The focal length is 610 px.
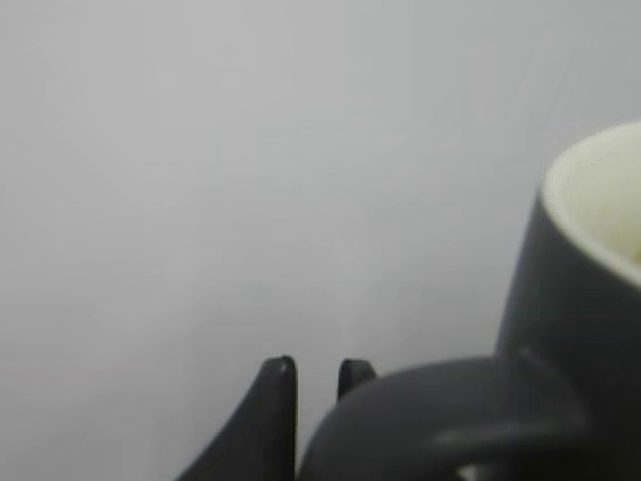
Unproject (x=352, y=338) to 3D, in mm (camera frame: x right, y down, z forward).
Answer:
(21, 65, 403)

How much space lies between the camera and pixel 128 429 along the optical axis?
1.278 ft

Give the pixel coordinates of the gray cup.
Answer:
(600, 337)

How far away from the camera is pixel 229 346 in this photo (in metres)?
0.39

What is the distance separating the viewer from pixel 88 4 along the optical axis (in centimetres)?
30.8

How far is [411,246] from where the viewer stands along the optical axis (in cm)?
39.1

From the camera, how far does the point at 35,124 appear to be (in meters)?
0.32

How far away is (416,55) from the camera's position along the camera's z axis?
1.160 feet

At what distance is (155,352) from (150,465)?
83 millimetres

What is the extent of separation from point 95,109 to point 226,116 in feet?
0.23

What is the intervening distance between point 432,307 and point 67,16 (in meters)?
0.28

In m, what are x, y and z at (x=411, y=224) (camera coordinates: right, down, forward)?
(0.057, -0.010, 0.386)

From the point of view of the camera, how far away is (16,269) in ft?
1.12

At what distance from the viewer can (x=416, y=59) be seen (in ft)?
1.16

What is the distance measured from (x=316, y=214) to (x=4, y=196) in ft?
0.57
